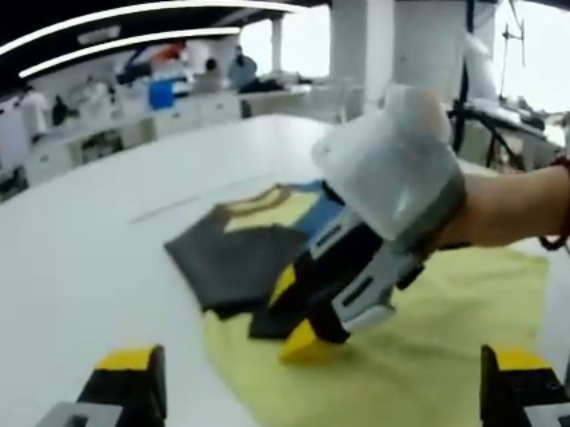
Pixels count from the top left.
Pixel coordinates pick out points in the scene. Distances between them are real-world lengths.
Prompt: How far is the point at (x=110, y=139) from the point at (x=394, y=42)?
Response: around 16.5 feet

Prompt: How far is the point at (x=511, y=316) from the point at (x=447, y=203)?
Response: around 0.6 feet

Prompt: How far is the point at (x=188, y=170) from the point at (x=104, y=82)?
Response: around 20.2 feet

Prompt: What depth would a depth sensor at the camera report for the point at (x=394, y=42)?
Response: around 13.0 feet

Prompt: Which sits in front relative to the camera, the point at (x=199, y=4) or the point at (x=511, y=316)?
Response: the point at (x=511, y=316)

